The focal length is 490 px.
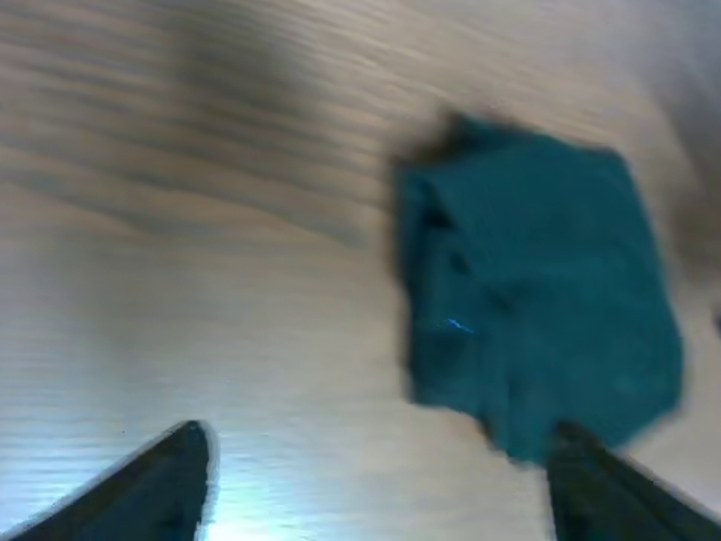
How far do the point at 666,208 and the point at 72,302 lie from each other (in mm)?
352

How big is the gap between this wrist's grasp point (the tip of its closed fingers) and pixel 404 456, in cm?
15.5

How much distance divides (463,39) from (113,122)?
0.189 metres

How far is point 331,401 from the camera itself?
22.7 centimetres

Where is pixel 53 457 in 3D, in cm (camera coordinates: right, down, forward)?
(-11.6, 7.1, 18.4)

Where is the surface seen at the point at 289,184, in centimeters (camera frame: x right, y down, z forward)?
(-3.3, -4.0, 22.9)

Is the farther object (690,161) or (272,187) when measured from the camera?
(690,161)

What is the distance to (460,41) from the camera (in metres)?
0.274

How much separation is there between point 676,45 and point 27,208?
16.36 inches

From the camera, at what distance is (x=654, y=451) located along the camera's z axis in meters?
0.301

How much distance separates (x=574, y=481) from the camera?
76mm

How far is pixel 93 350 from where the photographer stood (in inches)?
7.58

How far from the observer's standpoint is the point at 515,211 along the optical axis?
0.792 ft

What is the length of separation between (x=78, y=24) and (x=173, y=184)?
7.4 centimetres

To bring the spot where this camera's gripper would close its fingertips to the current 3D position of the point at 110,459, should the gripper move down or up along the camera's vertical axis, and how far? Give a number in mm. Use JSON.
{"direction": "down", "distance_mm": 40}

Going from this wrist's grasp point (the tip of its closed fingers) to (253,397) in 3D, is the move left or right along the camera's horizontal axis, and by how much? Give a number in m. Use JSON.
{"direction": "left", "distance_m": 0.048}

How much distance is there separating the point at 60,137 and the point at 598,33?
32.0cm

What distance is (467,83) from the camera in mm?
273

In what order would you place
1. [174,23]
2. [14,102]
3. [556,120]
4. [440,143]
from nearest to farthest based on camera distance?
[14,102], [174,23], [440,143], [556,120]

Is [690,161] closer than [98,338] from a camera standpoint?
No

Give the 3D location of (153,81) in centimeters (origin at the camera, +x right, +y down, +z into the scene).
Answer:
(-8.9, -8.1, 21.0)

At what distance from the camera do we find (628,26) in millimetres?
330

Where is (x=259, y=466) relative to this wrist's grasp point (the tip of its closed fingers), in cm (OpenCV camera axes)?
(-4.5, 5.1, 11.7)

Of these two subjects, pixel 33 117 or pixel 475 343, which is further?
pixel 475 343

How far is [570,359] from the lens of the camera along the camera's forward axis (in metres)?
0.253

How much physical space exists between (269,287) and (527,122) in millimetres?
182

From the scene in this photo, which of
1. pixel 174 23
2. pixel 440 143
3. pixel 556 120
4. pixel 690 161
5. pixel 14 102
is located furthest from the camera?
pixel 690 161
